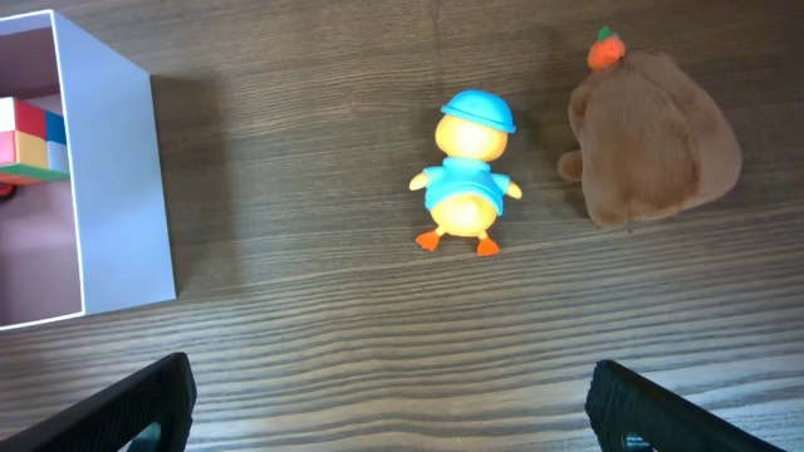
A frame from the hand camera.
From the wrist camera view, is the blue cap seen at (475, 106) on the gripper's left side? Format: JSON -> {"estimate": false}
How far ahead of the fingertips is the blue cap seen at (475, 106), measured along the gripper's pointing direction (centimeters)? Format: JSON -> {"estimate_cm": 21.1}
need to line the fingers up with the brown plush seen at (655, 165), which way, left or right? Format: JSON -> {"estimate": "right"}
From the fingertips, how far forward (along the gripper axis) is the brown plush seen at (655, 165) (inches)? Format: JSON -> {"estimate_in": 6.4}
